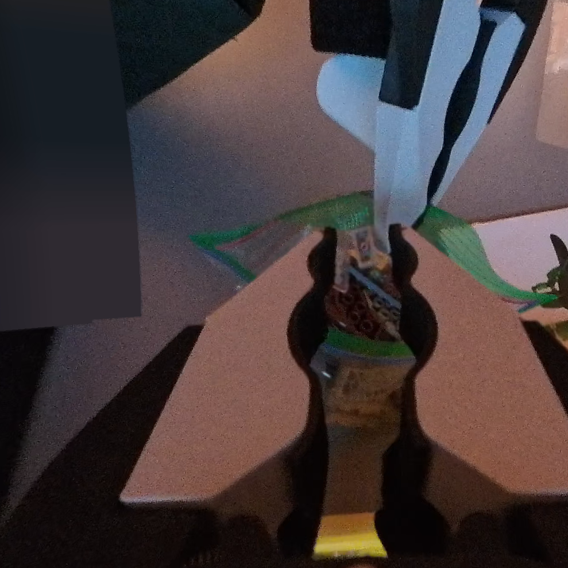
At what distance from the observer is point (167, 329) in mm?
300

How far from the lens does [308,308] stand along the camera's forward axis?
0.337 ft

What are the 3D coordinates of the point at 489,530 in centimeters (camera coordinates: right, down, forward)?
(2.7, 3.2, 5.6)

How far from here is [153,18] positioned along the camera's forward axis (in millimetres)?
239

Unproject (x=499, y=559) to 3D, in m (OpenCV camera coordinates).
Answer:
(0.025, 0.032, 0.050)

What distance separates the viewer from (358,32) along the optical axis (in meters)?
0.153

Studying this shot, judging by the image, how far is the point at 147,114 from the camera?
1.266ft

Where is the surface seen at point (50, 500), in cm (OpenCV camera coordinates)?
(-3.0, 3.0, 7.1)

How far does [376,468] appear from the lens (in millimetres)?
251

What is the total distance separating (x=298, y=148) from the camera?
362 mm

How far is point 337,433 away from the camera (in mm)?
262

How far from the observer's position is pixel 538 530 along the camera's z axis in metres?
0.055
